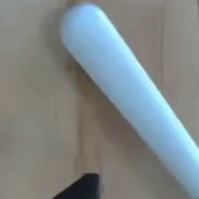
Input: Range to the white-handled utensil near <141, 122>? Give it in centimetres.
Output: Approximately 14.4 centimetres.
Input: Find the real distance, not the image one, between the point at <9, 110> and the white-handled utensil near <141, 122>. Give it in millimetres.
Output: About 51 millimetres apart.
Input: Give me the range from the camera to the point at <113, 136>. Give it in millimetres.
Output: Close to 151 millimetres.
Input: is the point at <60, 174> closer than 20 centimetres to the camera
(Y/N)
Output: Y
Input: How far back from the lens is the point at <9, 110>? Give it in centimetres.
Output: That's 15.0 centimetres.
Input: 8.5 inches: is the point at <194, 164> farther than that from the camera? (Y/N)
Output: N
